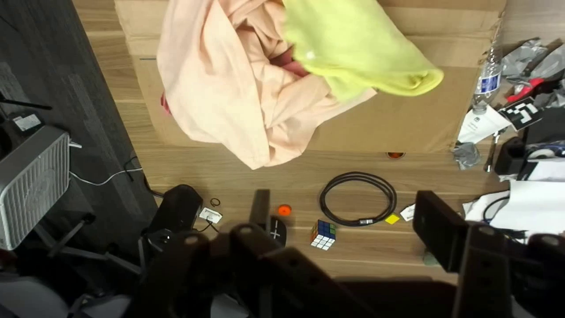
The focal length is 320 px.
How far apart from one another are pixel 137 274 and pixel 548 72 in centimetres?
274.5

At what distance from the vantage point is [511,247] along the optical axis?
11.5cm

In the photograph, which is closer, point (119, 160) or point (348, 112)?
point (348, 112)

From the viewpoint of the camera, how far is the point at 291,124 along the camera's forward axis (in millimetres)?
437

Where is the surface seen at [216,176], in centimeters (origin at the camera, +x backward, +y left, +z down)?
(-95.3, 19.9, 4.5)

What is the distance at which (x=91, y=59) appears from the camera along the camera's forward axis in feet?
5.207

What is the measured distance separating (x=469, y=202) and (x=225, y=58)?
0.852 m

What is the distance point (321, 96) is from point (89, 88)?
170.9 cm

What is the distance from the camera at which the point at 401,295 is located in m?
0.090

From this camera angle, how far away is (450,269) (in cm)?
13.2

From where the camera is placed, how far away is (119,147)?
1945 millimetres

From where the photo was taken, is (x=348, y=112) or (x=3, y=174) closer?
(x=348, y=112)

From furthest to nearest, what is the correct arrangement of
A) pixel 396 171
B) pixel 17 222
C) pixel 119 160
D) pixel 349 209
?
pixel 119 160 → pixel 17 222 → pixel 349 209 → pixel 396 171

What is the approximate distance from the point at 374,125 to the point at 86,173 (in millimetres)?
2171

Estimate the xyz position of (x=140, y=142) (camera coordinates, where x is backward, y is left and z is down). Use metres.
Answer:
(-0.899, 0.399, -0.049)

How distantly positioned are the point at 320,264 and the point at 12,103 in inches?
70.46

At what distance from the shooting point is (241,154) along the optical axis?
43.8 cm

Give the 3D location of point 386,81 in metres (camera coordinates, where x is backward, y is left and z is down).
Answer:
(-0.346, -0.110, -0.084)

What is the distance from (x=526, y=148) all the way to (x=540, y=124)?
0.065 meters

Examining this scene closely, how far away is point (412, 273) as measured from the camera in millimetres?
1161

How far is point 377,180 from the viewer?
89.8 centimetres

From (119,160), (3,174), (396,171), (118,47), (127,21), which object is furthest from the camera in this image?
(119,160)

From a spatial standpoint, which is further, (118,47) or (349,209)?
(349,209)
